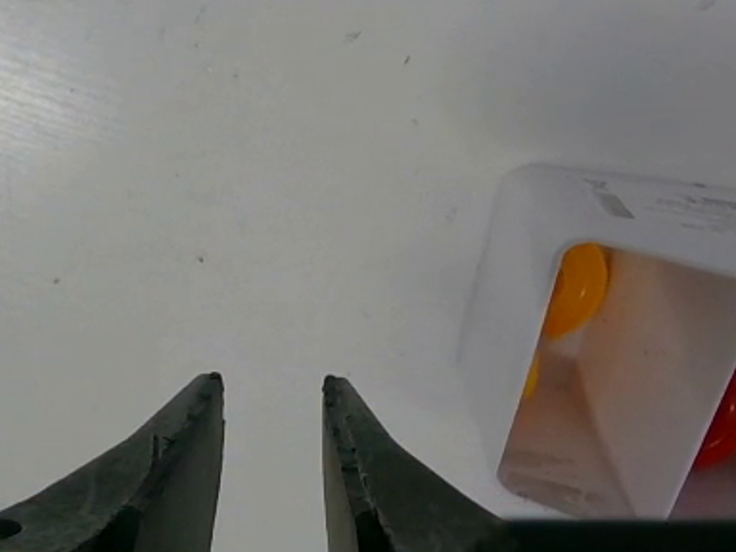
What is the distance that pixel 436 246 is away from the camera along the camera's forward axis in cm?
29.0

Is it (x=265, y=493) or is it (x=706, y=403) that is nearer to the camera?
(x=706, y=403)

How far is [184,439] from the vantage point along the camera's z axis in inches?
4.13

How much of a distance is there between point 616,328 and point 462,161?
8.2 cm

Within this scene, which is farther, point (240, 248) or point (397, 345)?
point (397, 345)

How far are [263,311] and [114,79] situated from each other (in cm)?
10.3

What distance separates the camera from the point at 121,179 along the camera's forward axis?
0.269 meters

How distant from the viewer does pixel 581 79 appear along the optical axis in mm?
267

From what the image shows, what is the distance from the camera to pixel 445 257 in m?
0.292

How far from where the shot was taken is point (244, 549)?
350mm

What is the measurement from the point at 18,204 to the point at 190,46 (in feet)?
0.289

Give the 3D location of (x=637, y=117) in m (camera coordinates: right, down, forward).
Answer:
(0.094, -0.055, 0.274)

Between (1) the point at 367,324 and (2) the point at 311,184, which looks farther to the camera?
(1) the point at 367,324

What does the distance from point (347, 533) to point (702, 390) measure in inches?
6.88

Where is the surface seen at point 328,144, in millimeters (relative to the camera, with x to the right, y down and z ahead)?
(-15, -47, 270)

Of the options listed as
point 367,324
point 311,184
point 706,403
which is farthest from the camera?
point 367,324

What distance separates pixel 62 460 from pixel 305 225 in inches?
6.15

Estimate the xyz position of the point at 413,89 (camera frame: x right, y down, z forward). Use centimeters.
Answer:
(1.5, -6.4, 26.4)

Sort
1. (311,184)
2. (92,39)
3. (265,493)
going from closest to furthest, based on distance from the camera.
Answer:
(92,39), (311,184), (265,493)

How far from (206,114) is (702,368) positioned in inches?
7.01

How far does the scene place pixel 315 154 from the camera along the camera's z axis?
0.271 metres

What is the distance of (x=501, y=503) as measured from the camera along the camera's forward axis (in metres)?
0.347

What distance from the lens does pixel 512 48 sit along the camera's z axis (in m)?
0.261
